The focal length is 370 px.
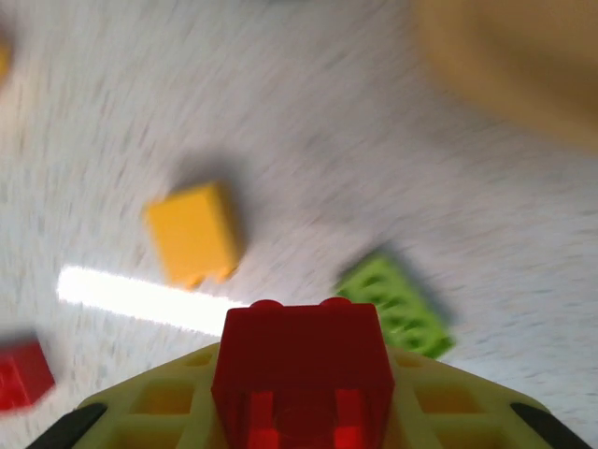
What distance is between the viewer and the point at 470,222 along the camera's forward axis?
187mm

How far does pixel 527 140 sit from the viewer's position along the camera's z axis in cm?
17.8

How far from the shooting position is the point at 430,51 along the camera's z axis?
0.168 metres

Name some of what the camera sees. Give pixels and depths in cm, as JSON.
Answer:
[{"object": "red lego", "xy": [304, 369], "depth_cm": 6.5}, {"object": "yellow lego", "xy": [193, 232], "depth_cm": 15.8}]

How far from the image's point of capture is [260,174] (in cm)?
18.3

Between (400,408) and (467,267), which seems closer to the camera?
(400,408)

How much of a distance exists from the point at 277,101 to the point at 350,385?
145mm

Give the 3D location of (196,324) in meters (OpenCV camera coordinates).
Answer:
(-0.057, 0.053, 0.201)

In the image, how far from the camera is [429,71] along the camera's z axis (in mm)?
171

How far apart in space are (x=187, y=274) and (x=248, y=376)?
0.349 feet

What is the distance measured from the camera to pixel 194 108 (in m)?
0.177

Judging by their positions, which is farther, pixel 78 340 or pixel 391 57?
pixel 78 340

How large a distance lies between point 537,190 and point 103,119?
220mm

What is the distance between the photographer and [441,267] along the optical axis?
0.192 metres

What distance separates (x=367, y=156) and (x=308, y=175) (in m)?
0.030

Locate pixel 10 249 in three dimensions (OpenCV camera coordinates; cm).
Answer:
(-15.5, 1.1, 19.4)

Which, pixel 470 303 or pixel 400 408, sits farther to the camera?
pixel 470 303

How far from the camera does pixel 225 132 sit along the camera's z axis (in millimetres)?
179
